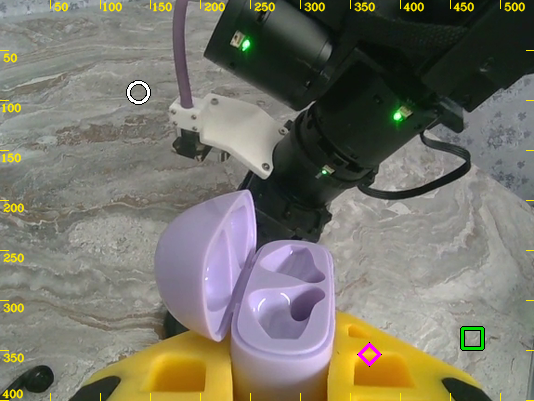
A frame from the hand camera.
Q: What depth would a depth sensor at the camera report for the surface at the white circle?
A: 442 mm.
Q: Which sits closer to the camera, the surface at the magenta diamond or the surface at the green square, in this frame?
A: The surface at the magenta diamond.
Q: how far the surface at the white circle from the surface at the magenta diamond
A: 442 mm.
